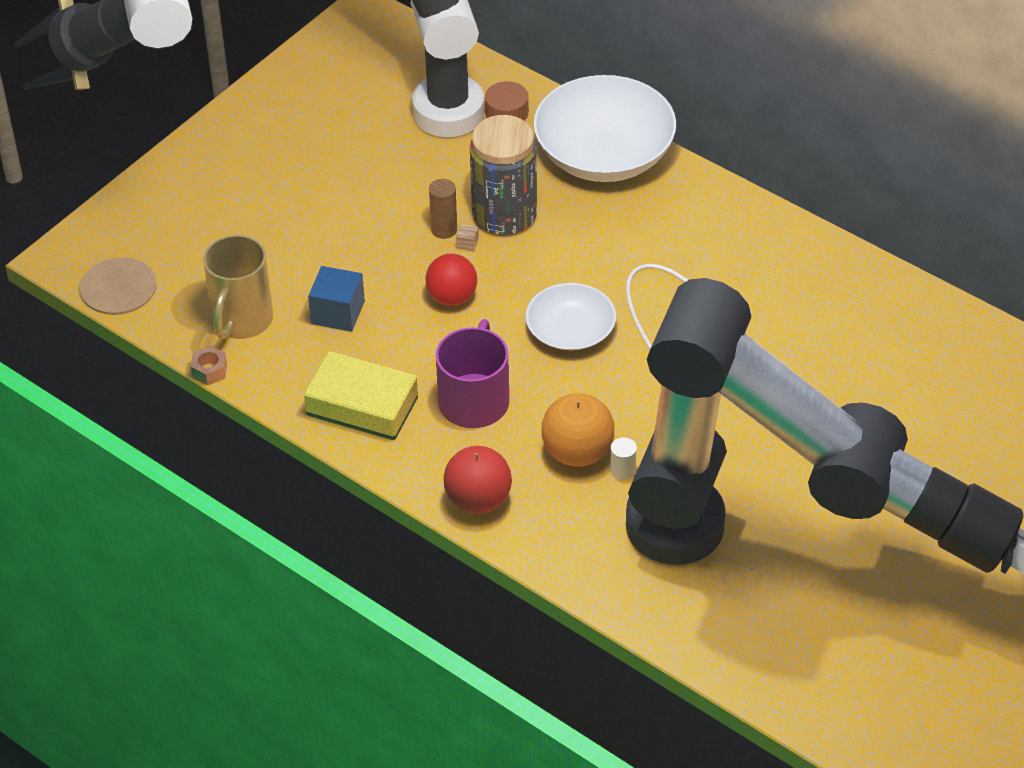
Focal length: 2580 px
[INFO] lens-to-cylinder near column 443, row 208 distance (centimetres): 312
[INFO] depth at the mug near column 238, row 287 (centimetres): 299
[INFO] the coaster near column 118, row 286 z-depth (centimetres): 311
